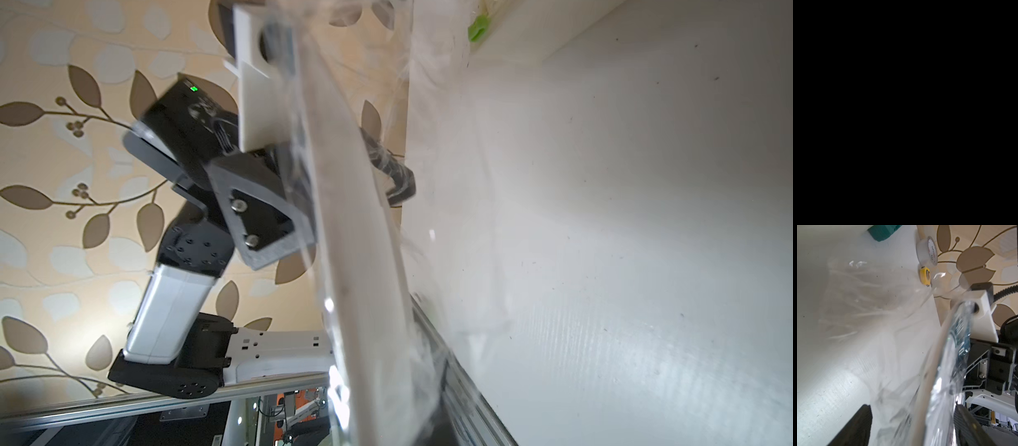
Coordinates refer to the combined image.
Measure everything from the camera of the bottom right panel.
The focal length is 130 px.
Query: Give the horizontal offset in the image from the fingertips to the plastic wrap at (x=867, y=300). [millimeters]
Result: 99 mm left
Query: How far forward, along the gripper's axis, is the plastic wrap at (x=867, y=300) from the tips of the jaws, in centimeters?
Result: 22.9 cm
